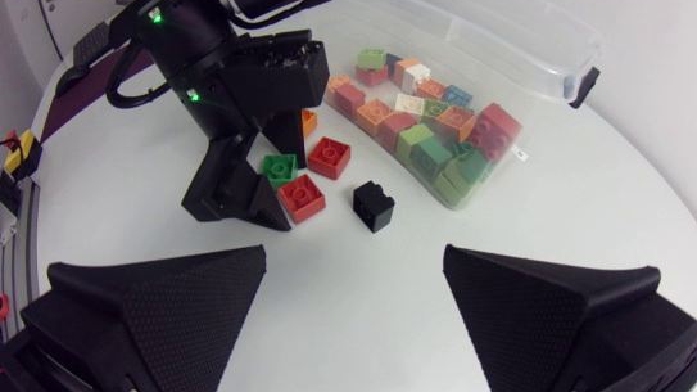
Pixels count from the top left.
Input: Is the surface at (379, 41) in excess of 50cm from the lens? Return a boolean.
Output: false
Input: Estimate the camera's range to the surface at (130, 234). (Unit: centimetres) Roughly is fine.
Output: about 25cm
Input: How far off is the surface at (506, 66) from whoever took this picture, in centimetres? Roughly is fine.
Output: about 12cm
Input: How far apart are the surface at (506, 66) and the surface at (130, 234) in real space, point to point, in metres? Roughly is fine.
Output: about 0.36m
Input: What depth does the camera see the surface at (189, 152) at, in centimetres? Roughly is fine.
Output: about 31cm
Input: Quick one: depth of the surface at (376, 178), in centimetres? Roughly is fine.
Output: about 29cm
